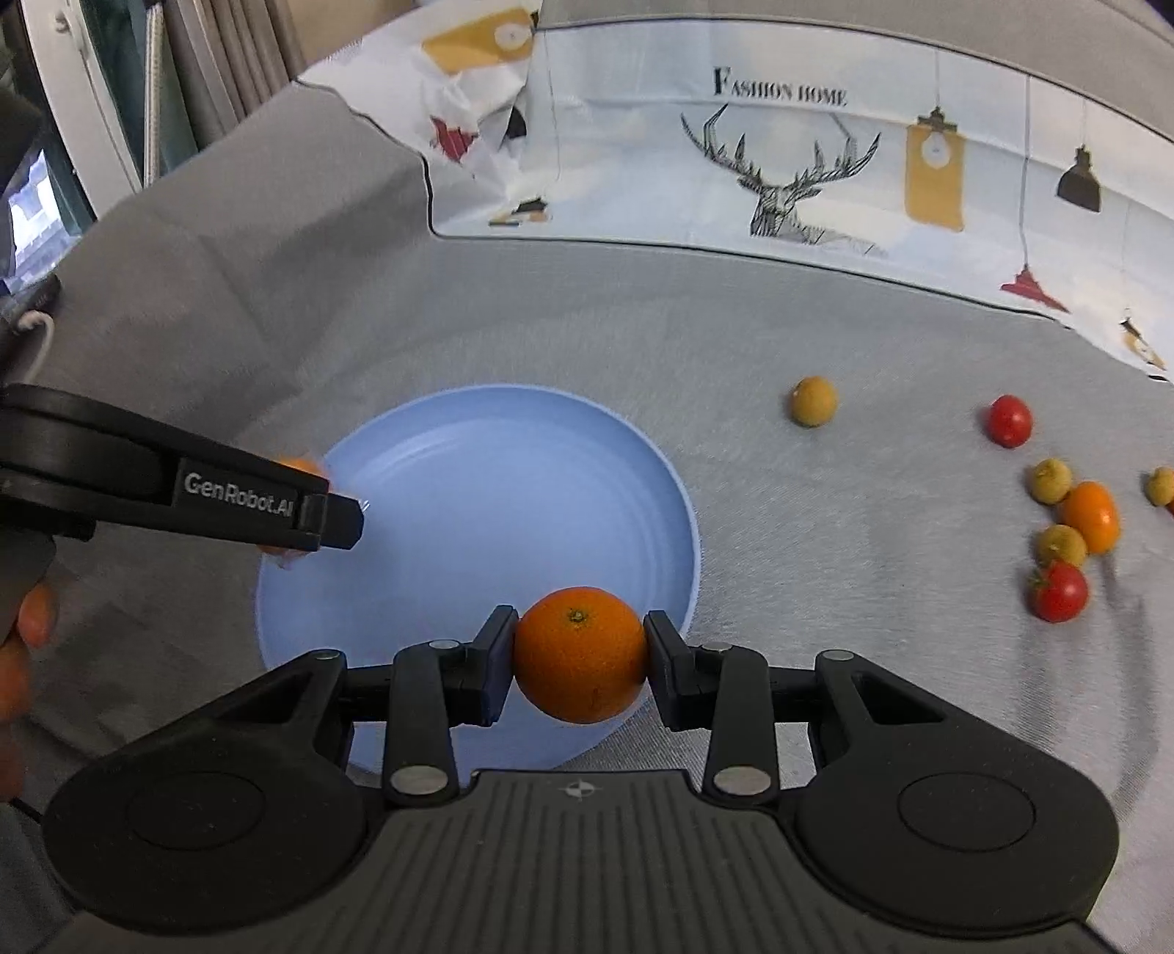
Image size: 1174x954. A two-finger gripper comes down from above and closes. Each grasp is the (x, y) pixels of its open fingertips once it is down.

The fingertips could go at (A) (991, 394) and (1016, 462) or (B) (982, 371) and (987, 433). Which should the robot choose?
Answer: A

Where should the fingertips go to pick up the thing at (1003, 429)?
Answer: [[974, 401], [1039, 452]]

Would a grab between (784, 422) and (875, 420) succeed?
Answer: No

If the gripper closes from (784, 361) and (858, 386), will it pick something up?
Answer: No

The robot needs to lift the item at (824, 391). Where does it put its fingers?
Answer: [[774, 393], [853, 416]]

